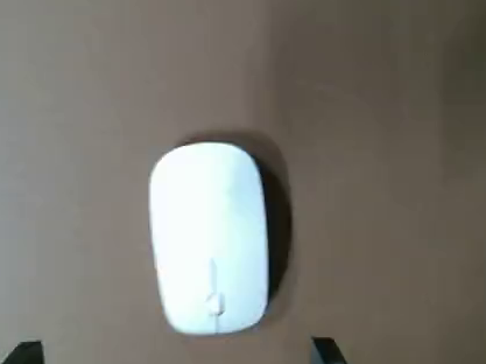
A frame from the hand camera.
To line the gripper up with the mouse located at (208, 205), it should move 0.01 meters to the right and 0.04 meters up.
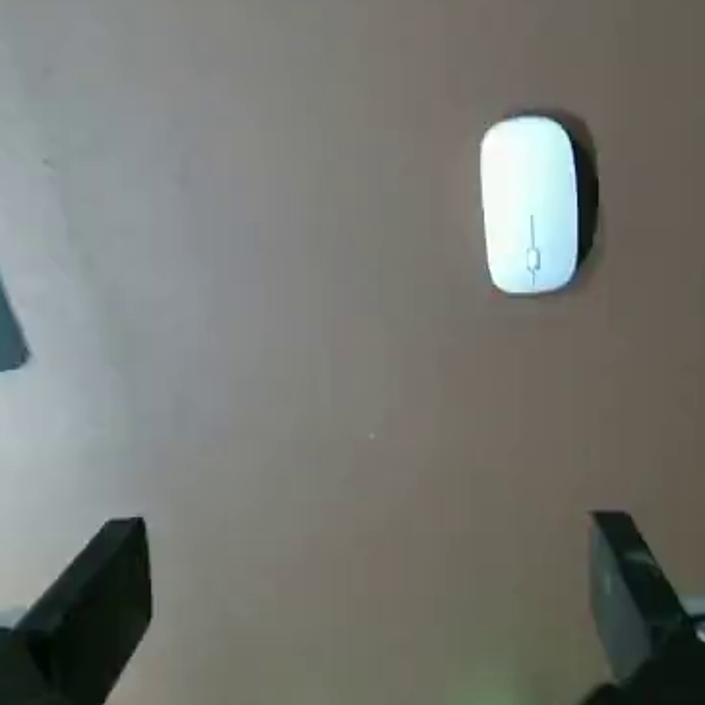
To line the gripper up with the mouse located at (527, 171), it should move 0.08 meters to the right and 0.07 meters up.
